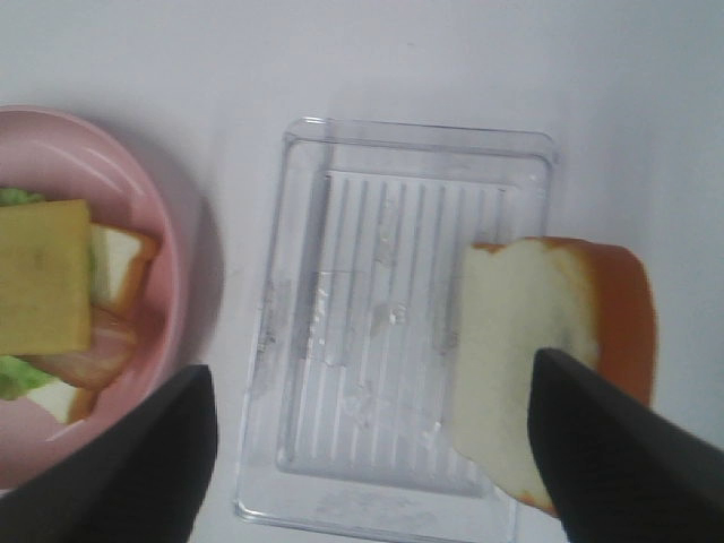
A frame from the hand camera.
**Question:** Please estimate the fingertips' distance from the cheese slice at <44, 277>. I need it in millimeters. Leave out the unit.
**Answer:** 248

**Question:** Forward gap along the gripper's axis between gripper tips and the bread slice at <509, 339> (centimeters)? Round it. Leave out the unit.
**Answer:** 10

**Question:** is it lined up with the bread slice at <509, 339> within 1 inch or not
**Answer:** nope

